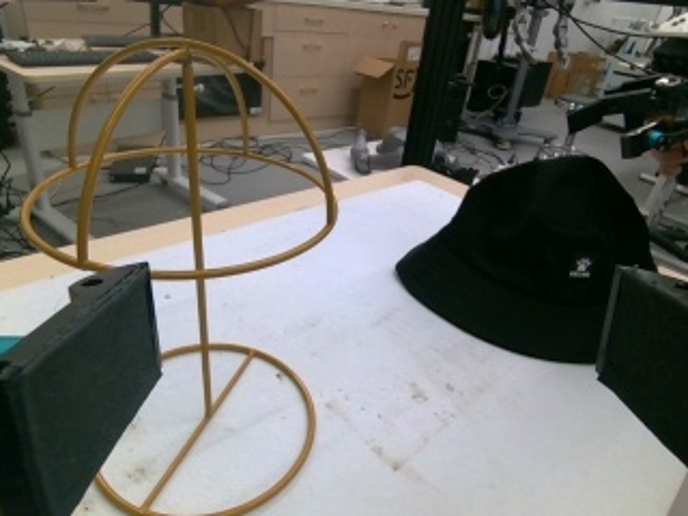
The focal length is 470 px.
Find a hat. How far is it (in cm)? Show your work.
Position in the image: (510, 274)
Endpoints: (480, 336), (595, 160)
Apparent size = sqrt((595 - 480)^2 + (336 - 160)^2) = 210 px
Actual size ≈ 21.8 cm
Depth = focal length * actual size / apparent size = 470 * 21.8 / 210 = 48.8 cm
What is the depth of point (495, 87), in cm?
367.0
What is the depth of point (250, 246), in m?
0.57
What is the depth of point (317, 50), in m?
3.09
